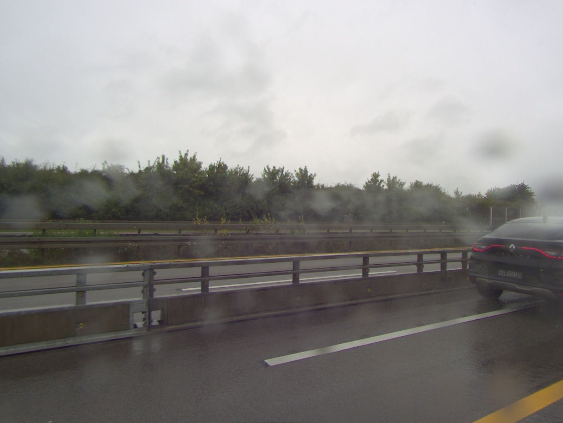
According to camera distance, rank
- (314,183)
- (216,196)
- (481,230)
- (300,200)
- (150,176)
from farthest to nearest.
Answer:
(314,183)
(300,200)
(216,196)
(150,176)
(481,230)

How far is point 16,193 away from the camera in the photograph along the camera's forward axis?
97.8 feet

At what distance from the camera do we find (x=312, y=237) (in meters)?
14.8

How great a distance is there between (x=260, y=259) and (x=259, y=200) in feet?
103

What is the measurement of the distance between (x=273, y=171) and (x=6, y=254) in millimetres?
35114

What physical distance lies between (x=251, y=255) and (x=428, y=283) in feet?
20.4

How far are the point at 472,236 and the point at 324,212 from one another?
40564mm

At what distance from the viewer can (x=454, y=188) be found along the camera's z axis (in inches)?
2709

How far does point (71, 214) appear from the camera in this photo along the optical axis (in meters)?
31.9

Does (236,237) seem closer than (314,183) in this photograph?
Yes

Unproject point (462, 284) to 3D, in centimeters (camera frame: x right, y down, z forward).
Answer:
(284, 109, 544)

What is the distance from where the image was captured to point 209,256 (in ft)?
37.4

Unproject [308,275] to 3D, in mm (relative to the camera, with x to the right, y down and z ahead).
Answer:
(647, 1475, 8356)

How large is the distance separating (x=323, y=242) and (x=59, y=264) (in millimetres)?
10231

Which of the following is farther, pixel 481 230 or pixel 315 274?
pixel 315 274

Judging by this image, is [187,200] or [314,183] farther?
[314,183]

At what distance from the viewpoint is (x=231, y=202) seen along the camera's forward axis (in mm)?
39488

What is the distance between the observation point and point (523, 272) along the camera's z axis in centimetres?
505

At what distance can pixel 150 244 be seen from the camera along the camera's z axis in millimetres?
11947

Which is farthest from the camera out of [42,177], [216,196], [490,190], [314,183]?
[490,190]

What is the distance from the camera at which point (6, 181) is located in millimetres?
29682

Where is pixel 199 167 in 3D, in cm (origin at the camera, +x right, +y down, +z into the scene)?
(-938, -476, 3935)

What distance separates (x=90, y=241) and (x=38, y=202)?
2533 centimetres
